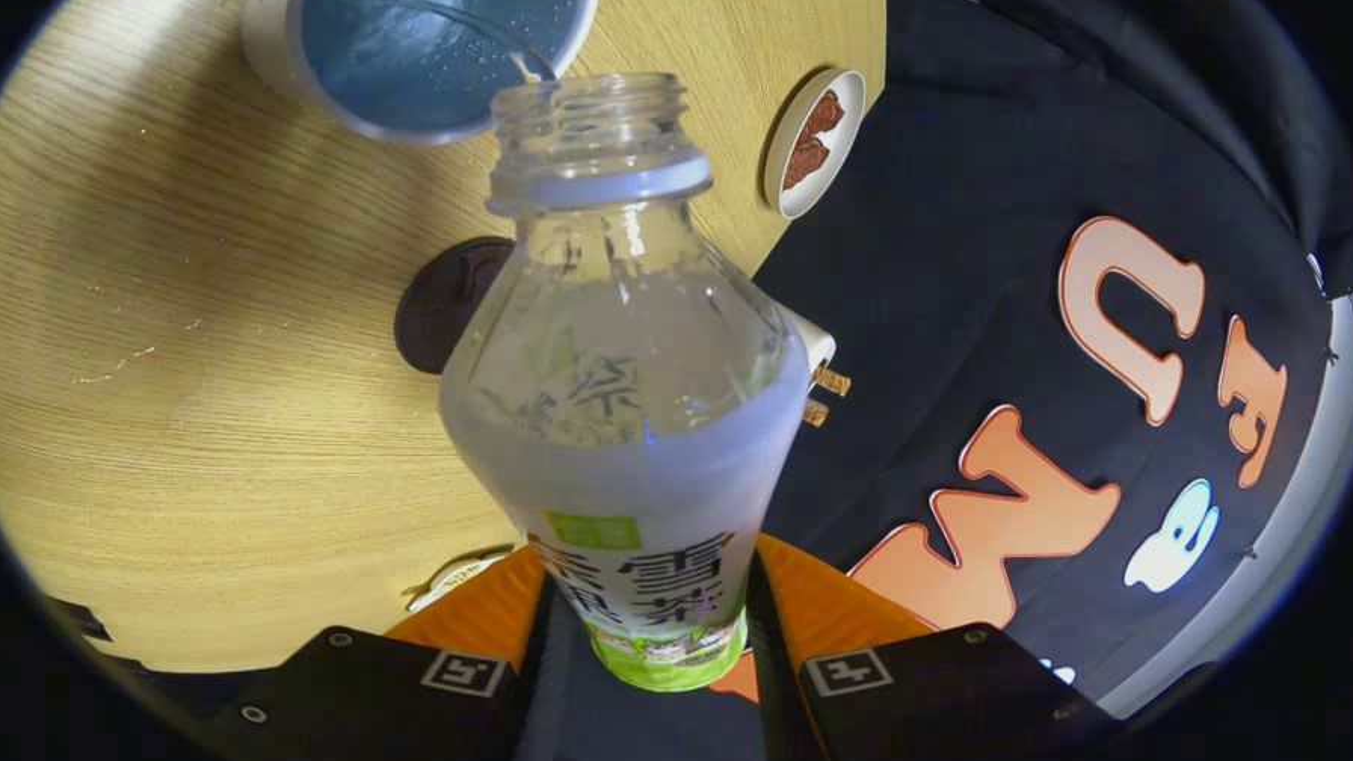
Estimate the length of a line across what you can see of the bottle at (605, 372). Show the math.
Physical span ≈ 5.8 cm
Edge pixels: (458, 345), (803, 409)
Span in pixels = sqrt((803 - 458)^2 + (409 - 345)^2) = 351 px
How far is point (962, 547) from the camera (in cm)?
48.7
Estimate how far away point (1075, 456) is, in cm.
45.9
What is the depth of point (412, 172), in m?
0.204
